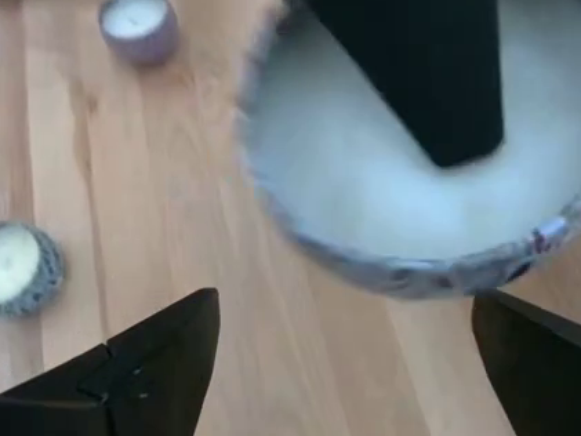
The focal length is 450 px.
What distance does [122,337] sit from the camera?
0.078 meters

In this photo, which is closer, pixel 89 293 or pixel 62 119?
pixel 89 293

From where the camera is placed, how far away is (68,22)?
1.351ft

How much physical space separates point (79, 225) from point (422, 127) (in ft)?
1.058

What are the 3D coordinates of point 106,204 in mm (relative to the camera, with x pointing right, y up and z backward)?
(-139, 10, -342)

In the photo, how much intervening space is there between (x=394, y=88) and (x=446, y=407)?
26.6cm

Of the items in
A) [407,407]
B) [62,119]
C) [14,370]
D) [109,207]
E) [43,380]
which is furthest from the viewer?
[62,119]

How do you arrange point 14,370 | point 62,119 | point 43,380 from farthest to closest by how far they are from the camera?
1. point 62,119
2. point 14,370
3. point 43,380

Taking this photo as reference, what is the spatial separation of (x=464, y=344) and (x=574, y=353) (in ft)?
0.786

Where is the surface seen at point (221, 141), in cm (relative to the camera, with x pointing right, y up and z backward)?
(-5.4, 6.0, -35.8)

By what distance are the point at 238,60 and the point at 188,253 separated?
0.174 m

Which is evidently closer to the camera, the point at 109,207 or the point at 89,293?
the point at 89,293

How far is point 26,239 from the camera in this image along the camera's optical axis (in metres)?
0.299

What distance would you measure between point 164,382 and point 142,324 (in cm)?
1.3

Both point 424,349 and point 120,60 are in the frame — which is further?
point 120,60

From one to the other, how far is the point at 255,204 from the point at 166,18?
0.553 feet

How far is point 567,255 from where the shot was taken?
0.308 metres

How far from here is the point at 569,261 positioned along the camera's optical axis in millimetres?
307

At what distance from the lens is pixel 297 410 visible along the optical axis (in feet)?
0.924

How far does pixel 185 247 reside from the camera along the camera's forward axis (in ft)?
1.070

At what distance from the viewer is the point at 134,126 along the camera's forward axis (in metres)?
0.367

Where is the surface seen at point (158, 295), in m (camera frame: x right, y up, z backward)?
(-0.092, -0.055, -0.314)

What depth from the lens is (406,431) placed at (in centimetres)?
27.3
